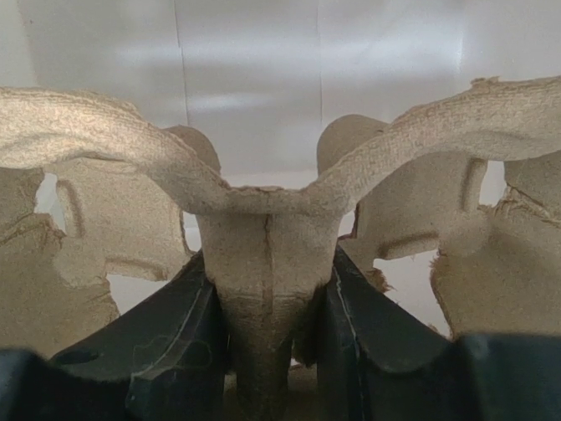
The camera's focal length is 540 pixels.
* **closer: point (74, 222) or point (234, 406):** point (234, 406)
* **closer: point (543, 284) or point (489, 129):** point (489, 129)
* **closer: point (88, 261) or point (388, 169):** point (388, 169)
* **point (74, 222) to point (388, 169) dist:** 9.2cm
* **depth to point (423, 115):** 9.2cm
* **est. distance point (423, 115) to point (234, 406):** 7.5cm
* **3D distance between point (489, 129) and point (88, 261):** 11.3cm
